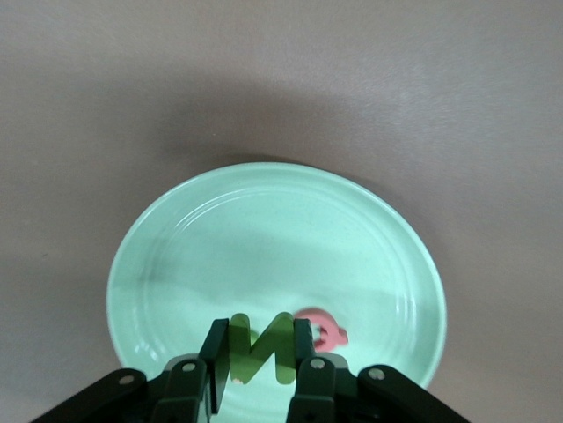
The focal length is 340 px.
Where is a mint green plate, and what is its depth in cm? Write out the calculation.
Position in the image: (259, 240)
Edges: (112, 267), (438, 277)
Size in pixels = √((438 - 112)² + (277 - 267)²) = 326 px
Physical size ≈ 18.1 cm
Distance = focal length × physical size / size in pixels = 340 × 18.1 / 326 = 18.9 cm
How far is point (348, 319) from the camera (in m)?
0.218
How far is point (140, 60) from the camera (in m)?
0.188
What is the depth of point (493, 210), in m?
0.195
